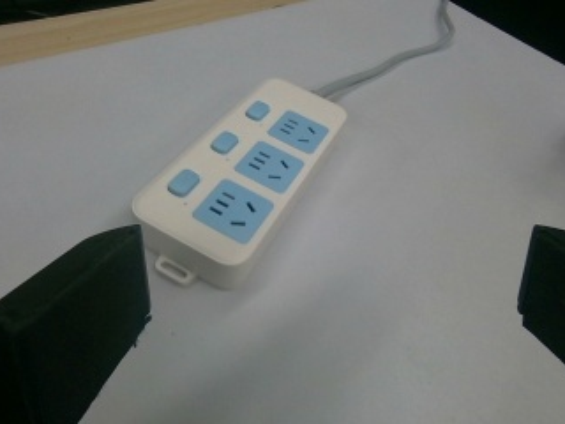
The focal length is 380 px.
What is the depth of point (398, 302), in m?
0.233
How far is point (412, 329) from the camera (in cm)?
22.3
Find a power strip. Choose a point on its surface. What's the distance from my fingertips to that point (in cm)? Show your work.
Where the fingertips would meet: pixel (331, 237), depth ≈ 11.4 cm
Power strip: pixel (241, 181), depth ≈ 22.6 cm
Ahead = object depth − fingertip depth = 22.6 − 11.4 = 11.2 cm
Right of the fingertips ≈ -4.4 cm
Down from the fingertips ≈ -2.6 cm
Distance = √(ahead² + right² + down²) = √(11.2² + (-4.4)² + (-2.6)²) = 12.3 cm
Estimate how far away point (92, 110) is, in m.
0.278
